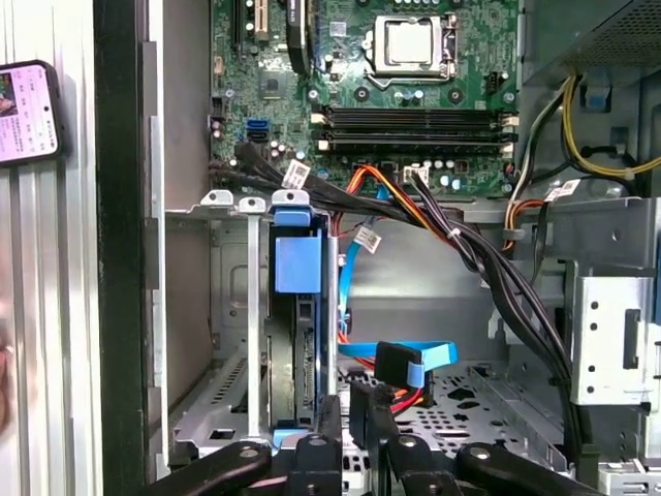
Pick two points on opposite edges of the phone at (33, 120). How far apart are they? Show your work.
Real span ≈ 7.9 cm
Endpoints: (33, 60), (33, 159)
Apparent span = 159 − 60 = 99 px
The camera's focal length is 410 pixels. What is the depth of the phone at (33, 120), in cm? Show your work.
Distance = focal length × real span ÷ apparent span = 410 × 7.9 ÷ 99 = 32.7 cm
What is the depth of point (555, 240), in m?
0.268
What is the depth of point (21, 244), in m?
0.348
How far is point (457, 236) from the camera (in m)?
0.272
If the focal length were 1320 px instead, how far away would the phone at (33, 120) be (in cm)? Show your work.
Distance = focal length × real span ÷ apparent span = 1320 × 7.9 ÷ 99 = 105.3 cm
